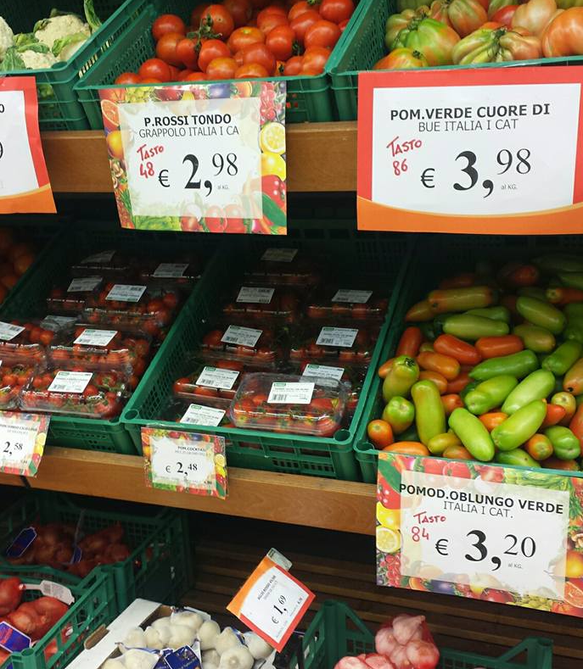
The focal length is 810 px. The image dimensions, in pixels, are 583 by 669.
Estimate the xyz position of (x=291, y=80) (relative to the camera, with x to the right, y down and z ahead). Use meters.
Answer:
(0.00, -0.37, 1.20)

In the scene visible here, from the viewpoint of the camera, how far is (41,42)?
65.6 inches

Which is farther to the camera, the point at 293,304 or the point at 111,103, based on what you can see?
the point at 293,304

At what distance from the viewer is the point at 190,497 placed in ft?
4.85

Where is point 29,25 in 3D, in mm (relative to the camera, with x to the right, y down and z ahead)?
(-637, -752, 1983)

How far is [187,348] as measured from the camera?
5.90 ft

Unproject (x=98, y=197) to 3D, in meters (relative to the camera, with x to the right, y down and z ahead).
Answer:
(-0.47, -0.34, 2.00)

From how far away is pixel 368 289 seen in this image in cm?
188

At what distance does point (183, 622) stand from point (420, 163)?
1022 millimetres

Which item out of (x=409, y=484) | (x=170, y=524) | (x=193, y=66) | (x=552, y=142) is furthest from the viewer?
(x=170, y=524)

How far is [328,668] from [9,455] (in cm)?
74

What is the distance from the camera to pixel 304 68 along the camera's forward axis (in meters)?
1.39

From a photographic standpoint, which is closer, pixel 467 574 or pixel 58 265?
pixel 467 574

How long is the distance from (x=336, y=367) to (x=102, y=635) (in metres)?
0.71

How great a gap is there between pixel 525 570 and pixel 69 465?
33.8 inches

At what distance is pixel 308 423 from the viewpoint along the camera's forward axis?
145 cm

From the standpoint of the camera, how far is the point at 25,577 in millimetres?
1836

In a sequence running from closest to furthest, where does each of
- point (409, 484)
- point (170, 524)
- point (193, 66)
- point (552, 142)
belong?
1. point (552, 142)
2. point (409, 484)
3. point (193, 66)
4. point (170, 524)

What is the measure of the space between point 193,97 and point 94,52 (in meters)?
0.35

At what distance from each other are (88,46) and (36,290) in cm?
82

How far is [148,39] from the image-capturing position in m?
1.64

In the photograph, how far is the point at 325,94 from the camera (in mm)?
1213

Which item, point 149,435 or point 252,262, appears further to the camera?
point 252,262
